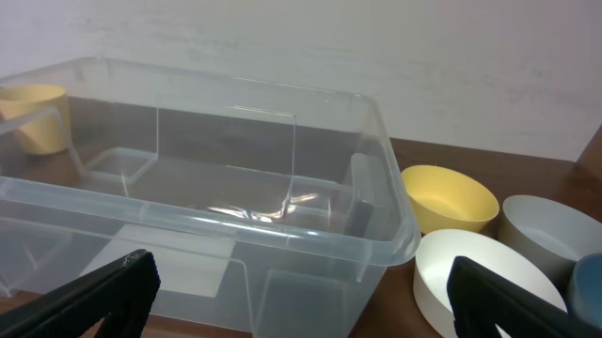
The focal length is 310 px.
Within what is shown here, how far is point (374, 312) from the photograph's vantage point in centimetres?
27.6

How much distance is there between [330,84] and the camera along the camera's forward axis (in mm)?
540

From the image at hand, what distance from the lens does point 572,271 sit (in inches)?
12.14

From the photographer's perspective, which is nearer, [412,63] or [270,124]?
[270,124]

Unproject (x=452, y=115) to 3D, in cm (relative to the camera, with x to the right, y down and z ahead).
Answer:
(27.7, -9.5, 54.4)

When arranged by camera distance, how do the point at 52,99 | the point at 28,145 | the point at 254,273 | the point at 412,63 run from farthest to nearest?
the point at 412,63 → the point at 52,99 → the point at 28,145 → the point at 254,273

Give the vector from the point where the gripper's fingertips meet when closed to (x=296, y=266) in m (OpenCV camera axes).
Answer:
(-0.001, 0.025, 0.092)

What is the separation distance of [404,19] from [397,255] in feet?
1.403

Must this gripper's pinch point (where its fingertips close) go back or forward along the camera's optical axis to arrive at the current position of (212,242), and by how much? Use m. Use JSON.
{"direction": "forward", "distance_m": 0.087}

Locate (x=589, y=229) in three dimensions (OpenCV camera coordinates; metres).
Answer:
(0.369, 0.078, 0.384)

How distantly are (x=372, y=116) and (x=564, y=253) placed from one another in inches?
12.00

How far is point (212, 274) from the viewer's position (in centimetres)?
20.0

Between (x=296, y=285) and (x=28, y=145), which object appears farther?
(x=28, y=145)

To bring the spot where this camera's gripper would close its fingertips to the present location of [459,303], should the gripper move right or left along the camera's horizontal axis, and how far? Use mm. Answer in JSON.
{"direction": "right", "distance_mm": 47}

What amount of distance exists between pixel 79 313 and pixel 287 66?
20.15 inches

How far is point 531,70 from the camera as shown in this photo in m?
0.489

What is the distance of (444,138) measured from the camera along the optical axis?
57.0 centimetres

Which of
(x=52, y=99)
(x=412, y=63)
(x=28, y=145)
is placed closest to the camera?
(x=28, y=145)

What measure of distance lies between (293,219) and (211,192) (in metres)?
0.114

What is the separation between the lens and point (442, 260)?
1.034ft

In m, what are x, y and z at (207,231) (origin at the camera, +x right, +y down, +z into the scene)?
(-0.049, 0.035, 0.166)

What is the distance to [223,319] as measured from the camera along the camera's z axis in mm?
233

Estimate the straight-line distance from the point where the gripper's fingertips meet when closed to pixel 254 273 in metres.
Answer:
0.108

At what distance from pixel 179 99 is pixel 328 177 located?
0.709 ft

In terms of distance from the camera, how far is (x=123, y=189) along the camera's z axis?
1.238 ft

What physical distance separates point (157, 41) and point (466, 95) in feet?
1.793
